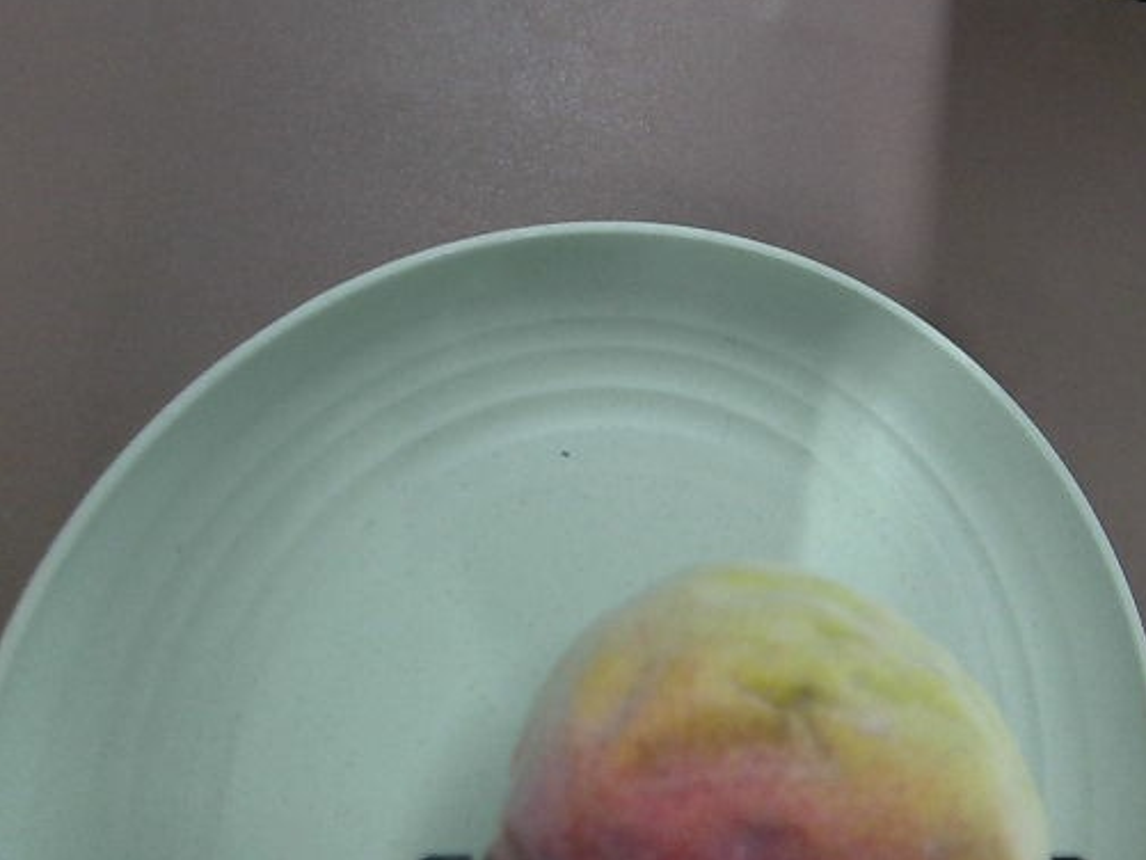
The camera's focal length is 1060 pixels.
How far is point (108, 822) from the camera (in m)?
0.183
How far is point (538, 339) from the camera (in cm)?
21.8
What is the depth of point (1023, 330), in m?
0.263
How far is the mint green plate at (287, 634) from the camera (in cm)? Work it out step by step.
True size ≈ 20.3 cm
Opposite edges: (56, 544), (1108, 544)
Size in the image = 1108 − 56 = 1052 px
Distance = focal length × true size / size in the image = 1060 × 20.3 / 1052 = 20.5 cm
